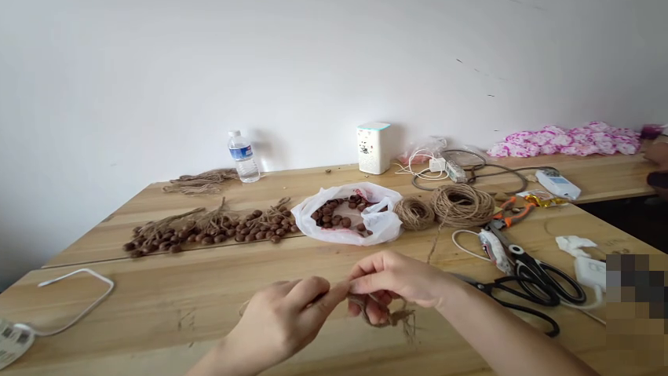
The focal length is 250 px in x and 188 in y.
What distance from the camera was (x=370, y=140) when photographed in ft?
2.477

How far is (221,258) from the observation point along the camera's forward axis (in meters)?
0.578

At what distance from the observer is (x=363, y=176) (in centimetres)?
83.8

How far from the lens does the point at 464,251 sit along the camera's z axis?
0.520m

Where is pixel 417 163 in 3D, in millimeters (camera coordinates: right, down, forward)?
(301, -118, 877)

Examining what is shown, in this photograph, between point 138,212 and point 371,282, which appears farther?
point 138,212

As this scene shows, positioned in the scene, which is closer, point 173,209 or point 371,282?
point 371,282

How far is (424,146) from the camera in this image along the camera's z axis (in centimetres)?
83.7

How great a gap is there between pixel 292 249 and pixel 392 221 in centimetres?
22.8

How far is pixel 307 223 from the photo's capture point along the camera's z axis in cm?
54.0

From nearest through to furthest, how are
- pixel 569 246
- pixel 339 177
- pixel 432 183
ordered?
1. pixel 569 246
2. pixel 432 183
3. pixel 339 177

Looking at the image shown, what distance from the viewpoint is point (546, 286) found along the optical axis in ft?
1.411

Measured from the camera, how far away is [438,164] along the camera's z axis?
0.765m

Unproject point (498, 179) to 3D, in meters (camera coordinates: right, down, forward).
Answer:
(0.526, -0.037, 0.774)

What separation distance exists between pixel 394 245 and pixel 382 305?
0.256m

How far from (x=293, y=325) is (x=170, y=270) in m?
0.428

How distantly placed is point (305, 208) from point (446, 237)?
312mm

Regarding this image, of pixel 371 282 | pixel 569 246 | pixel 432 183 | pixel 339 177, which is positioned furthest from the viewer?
pixel 339 177

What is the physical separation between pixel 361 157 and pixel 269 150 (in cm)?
32.7

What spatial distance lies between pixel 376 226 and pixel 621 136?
118.8cm

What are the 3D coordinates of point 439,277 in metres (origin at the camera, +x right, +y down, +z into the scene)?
(0.112, 0.123, 0.283)

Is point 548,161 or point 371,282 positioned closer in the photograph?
point 371,282

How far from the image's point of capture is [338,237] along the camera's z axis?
521 millimetres
